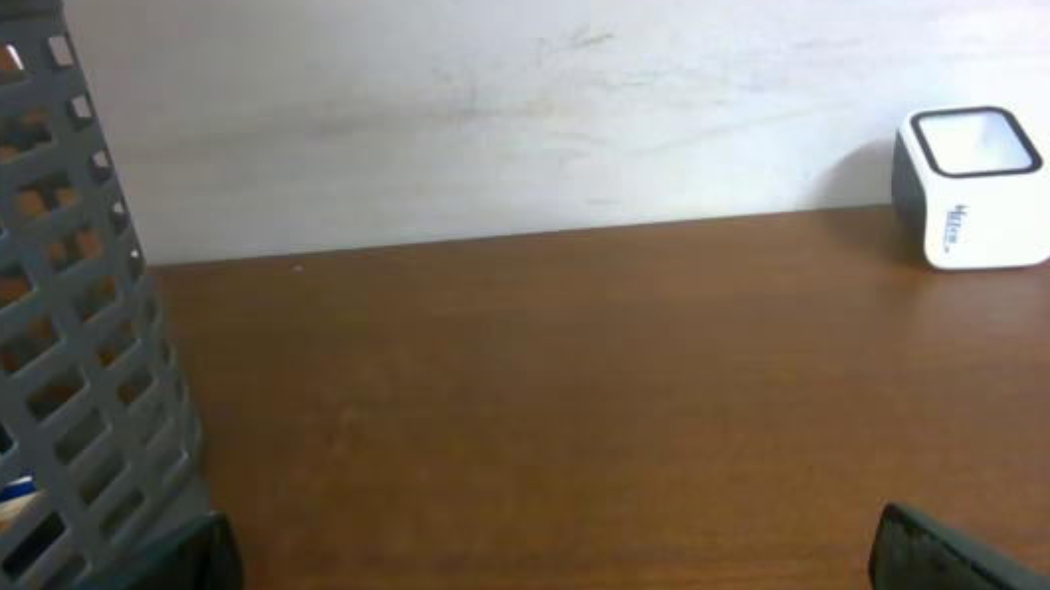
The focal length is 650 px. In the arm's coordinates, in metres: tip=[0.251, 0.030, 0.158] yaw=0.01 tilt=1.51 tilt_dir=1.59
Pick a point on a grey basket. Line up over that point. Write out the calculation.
Grey basket: at (50, 353)
Spot straight below the gripper: below the picture
Error right in the picture ≈ -0.202 m
Error up in the picture ≈ 0.139 m
Picture right, in the arm's axes = (cos(yaw), sin(yaw)) = (cos(0.01), sin(0.01)) = (1.000, 0.010)
Picture up, in the arm's axes = (-sin(yaw), cos(yaw)) = (-0.010, 1.000)
Move = error right × picture right + error up × picture up = -0.202 × (1.000, 0.010) + 0.139 × (-0.010, 1.000) = (-0.203, 0.137) m
Goal = tip + move = (0.251, 0.030) + (-0.203, 0.137) = (0.048, 0.167) m
Distance to move = √((-0.203)² + 0.137²) = 0.245 m
Lined up before moving (within 0.02 m)? 0.245 ≥ 0.02, so no
